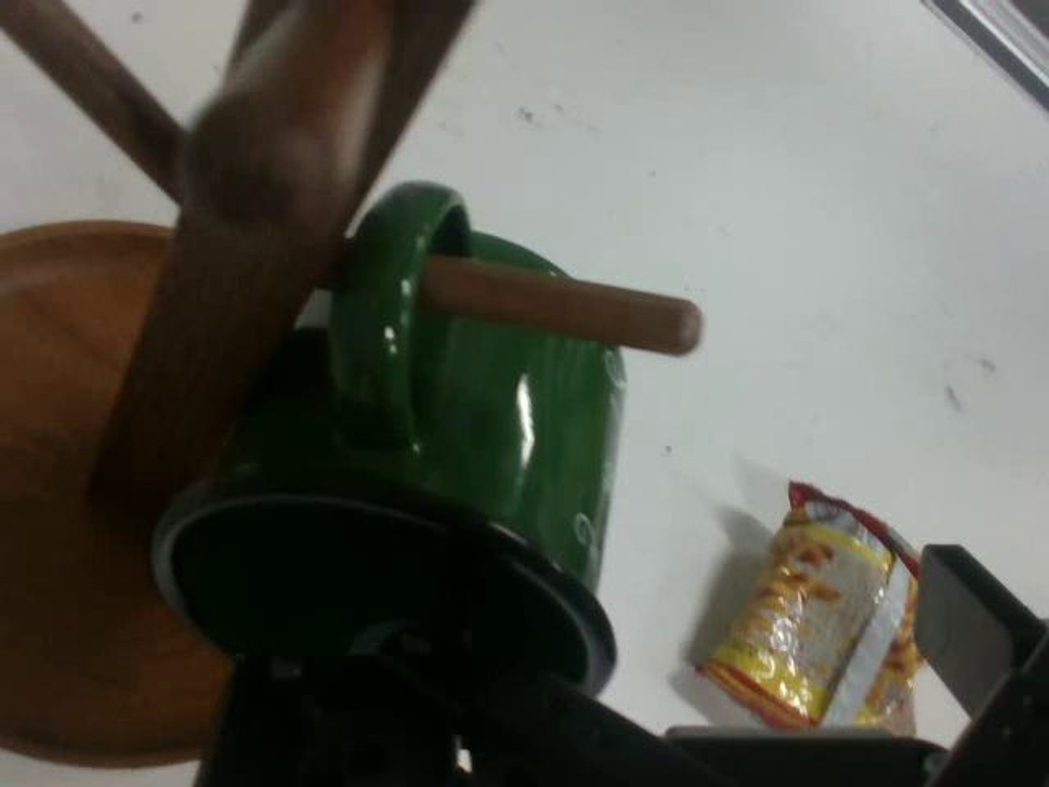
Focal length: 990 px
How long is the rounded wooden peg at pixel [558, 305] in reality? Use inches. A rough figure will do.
2 inches
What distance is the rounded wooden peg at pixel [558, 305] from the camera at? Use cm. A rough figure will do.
16 centimetres
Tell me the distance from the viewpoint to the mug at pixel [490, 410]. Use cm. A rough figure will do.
18 centimetres
